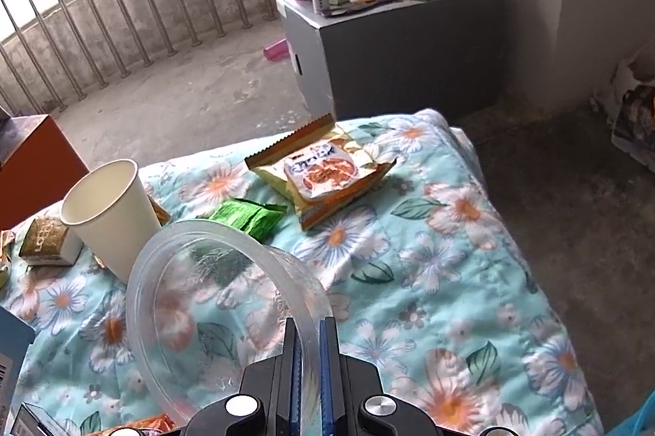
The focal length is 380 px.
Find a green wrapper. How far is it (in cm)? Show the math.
Position in the image: (246, 218)
Endpoints: (224, 201), (278, 226)
Size in the image = √((278 - 224)² + (226 - 201)²) = 60 px
Physical size ≈ 4.9 cm
Depth = focal length × physical size / size in the image = 380 × 4.9 / 60 = 31.0 cm
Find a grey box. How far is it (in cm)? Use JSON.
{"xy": [399, 47], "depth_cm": 83.4}
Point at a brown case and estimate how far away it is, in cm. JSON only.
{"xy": [0, 184], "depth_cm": 66.2}
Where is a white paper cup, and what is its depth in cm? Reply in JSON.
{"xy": [106, 218], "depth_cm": 22.9}
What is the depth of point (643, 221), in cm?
74.1
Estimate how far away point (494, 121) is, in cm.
104.5
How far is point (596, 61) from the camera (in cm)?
90.5
